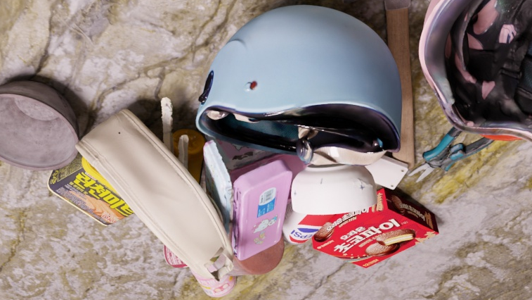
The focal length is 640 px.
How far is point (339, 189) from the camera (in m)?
0.762
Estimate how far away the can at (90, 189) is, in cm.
97.4
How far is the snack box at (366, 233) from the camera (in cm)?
103.4
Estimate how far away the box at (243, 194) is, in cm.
86.4
